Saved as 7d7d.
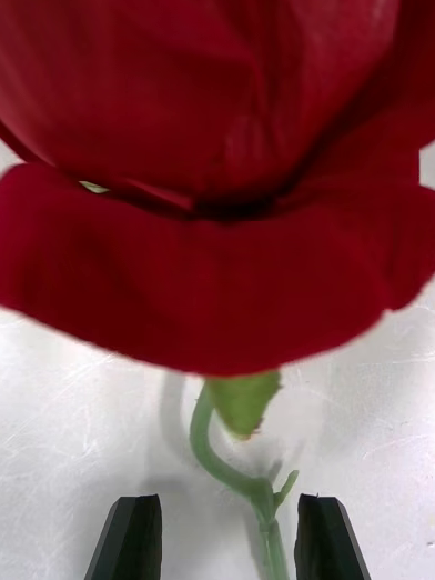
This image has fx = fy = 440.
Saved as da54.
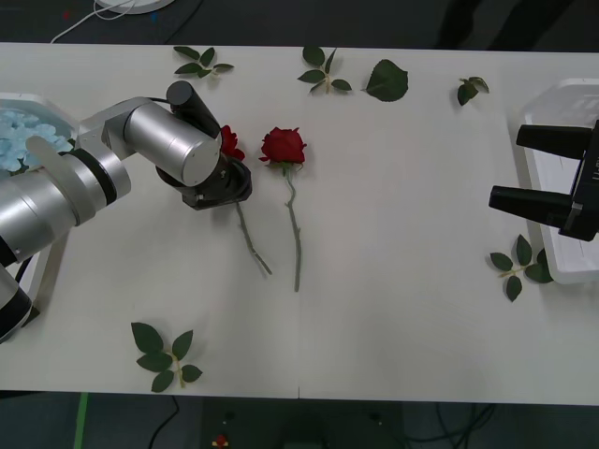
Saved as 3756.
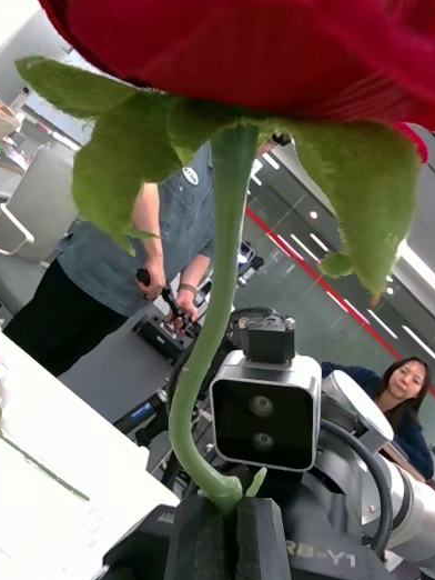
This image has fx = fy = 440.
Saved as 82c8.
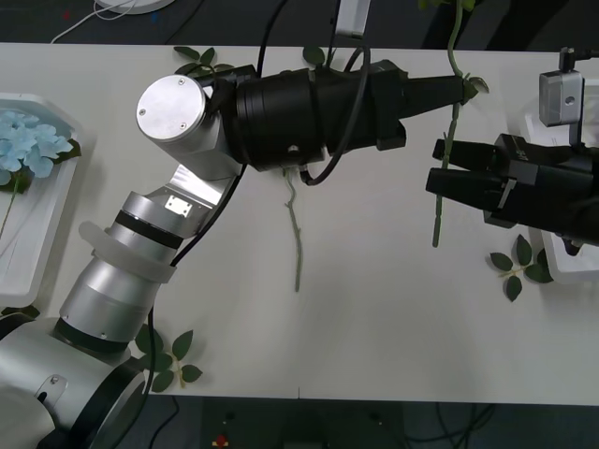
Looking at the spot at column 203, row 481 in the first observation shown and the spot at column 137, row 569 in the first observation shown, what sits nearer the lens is the spot at column 137, row 569 in the first observation shown.
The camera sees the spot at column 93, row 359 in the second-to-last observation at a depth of 131.4 inches.
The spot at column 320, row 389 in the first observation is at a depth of 4.3 inches.
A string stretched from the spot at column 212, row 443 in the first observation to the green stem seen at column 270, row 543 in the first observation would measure 1.5 inches.
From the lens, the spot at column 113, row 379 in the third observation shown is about 129.2 inches away.
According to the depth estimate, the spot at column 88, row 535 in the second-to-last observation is 23.3 inches from the camera.
